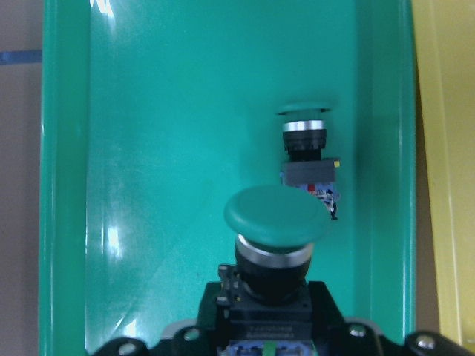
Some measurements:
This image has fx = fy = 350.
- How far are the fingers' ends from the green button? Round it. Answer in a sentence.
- The fingertips are 2 in from the green button.
